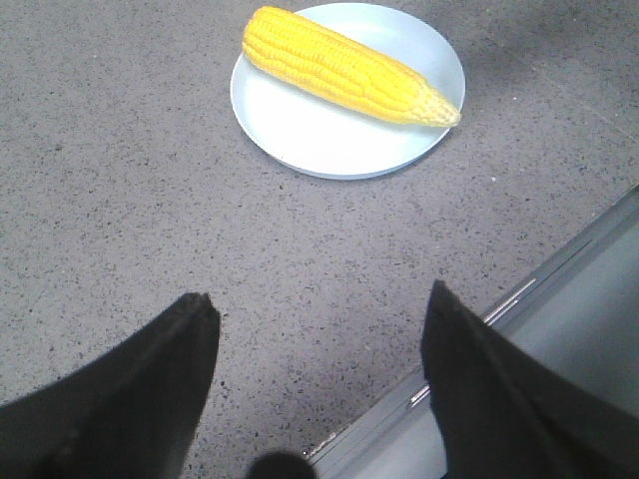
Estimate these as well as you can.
How far do you reckon the corn seen at (344, 75) is from pixel (246, 222)? Give it in inches. 5 inches
How far is pixel (548, 198) from where the picture was taken? Give it in inches. 14 inches
Find the distance between the metal rail seen at (539, 290) and the camera. Give it in inches. 12 inches
Find out if the corn seen at (344, 75) is farther than 6.4 inches from the camera
Answer yes or no. yes
From this vantage point, how far off is pixel (186, 117)? Give it in inches. 16 inches
Give the depth of pixel (138, 269) relative to the camera. Give it in inches. 13 inches
Is the camera closer to pixel (347, 355) than to pixel (246, 222)? Answer yes or no. yes
